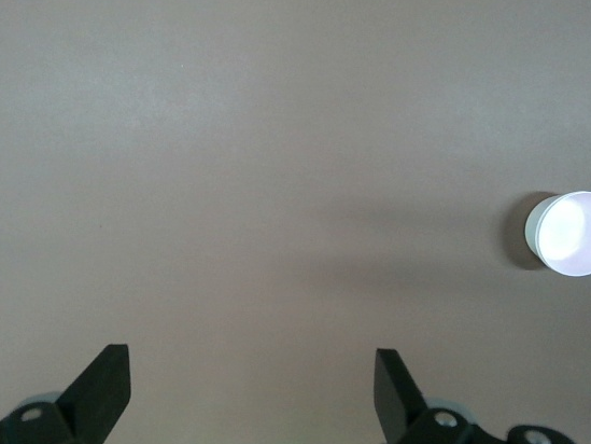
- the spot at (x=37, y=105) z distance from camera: 566 millimetres
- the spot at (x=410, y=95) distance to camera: 592 millimetres
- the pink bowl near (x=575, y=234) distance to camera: 607 millimetres
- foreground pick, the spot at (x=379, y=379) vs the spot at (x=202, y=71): the spot at (x=379, y=379)
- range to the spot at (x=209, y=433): 661 millimetres
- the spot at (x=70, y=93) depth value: 566 millimetres
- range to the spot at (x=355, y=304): 636 millimetres
